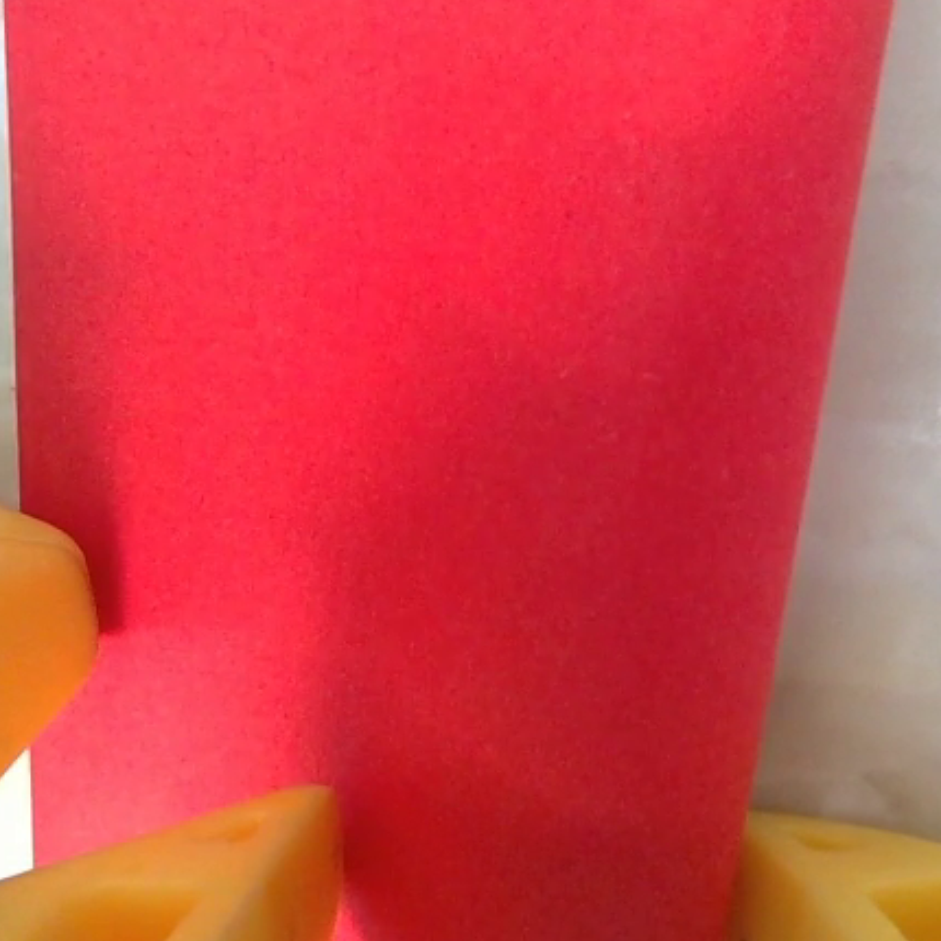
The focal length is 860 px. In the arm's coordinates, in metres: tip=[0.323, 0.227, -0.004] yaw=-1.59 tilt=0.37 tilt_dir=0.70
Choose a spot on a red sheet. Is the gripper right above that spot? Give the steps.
Red sheet: pixel (430, 279)
Spot straight below the gripper: (536, 826)
Error right in the picture ≈ -0.006 m
Error up in the picture ≈ 0.057 m
Picture right, in the arm's axes = (cos(yaw), sin(yaw)) = (cos(-1.59), sin(-1.59)) = (-0.019, -1.000)
Picture up, in the arm's axes = (-sin(yaw), cos(yaw)) = (1.000, -0.019)
Move = error right × picture right + error up × picture up = -0.006 × (-0.019, -1.000) + 0.057 × (1.000, -0.019) = (0.057, 0.005) m
New position = tip + move = (0.323, 0.227) + (0.057, 0.005) = (0.380, 0.232) m
Distance to move = √(0.057² + 0.005²) = 0.057 m
Lined up (within 0.02 m)? 0.057 ≥ 0.02, so no
